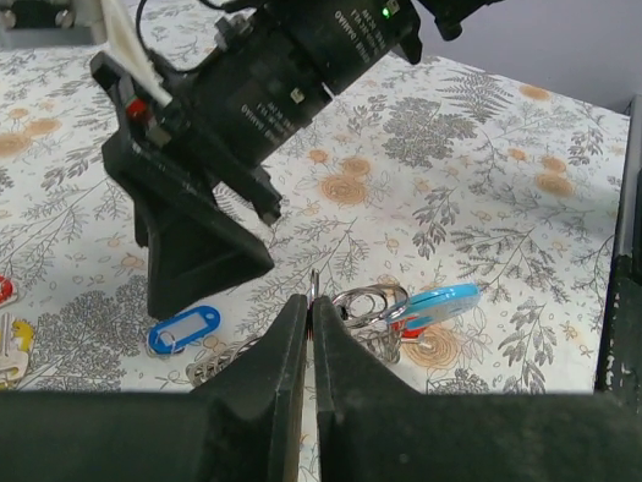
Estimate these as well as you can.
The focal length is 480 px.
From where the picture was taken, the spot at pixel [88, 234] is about 364mm away.
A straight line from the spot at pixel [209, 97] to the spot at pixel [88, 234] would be 203mm long.
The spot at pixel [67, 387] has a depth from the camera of 274mm.
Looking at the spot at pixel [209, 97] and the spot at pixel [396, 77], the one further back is the spot at pixel [396, 77].
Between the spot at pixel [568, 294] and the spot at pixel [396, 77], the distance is 372mm.
